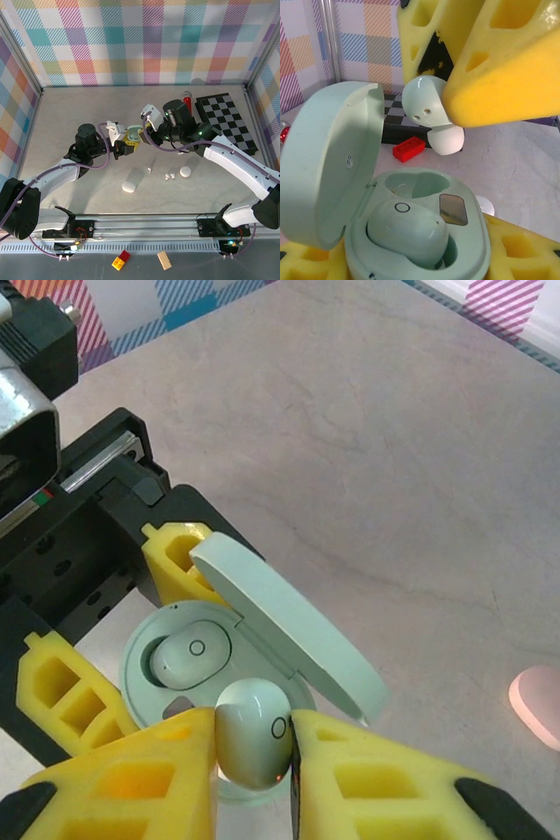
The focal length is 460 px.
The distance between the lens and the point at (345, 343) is 57.0 cm.
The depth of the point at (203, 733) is 7.7 cm.
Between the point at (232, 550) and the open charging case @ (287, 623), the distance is 2.1 cm.
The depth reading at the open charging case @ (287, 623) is 9.5 cm.
